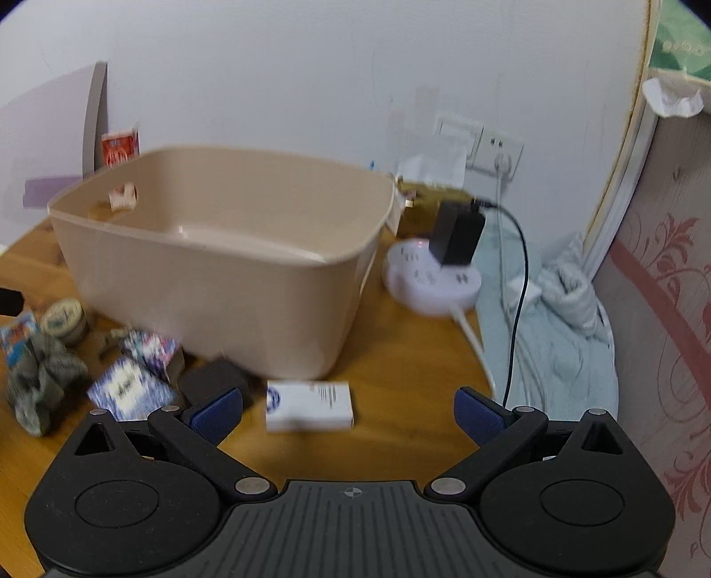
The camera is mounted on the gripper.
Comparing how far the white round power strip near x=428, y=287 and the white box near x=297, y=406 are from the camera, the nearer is the white box.
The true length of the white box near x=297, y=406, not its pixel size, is 5.9 centimetres.
